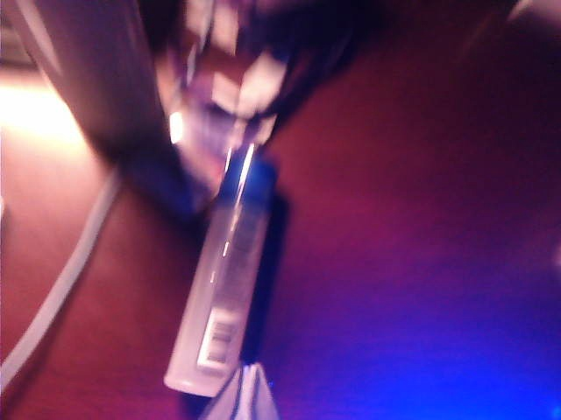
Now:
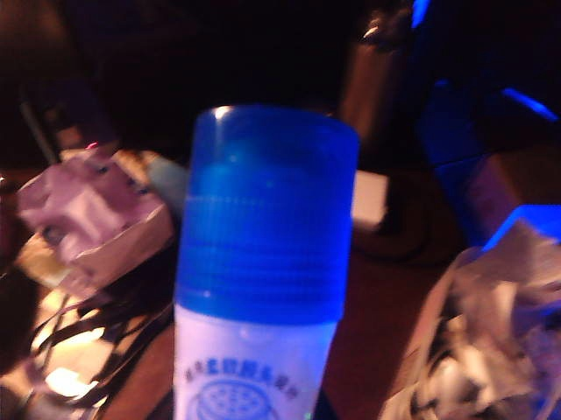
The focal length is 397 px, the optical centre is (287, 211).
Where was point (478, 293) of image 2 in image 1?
out of view
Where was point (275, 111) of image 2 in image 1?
moved
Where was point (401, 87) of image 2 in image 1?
out of view
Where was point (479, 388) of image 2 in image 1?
out of view
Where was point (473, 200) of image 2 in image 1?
out of view
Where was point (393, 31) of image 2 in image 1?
out of view
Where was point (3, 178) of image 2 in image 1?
out of view
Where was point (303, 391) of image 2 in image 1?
moved
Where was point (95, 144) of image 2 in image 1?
out of view
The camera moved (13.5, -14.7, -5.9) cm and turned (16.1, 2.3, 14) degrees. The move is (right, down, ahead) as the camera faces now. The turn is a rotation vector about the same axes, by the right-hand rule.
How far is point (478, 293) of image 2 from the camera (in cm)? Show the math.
Match in image 1: out of view, so can't triangulate
Depth by eye ≈ 38.8 cm
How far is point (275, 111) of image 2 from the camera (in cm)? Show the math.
Match in image 1: it moved, so can't triangulate
Depth by eye ≈ 7.4 cm
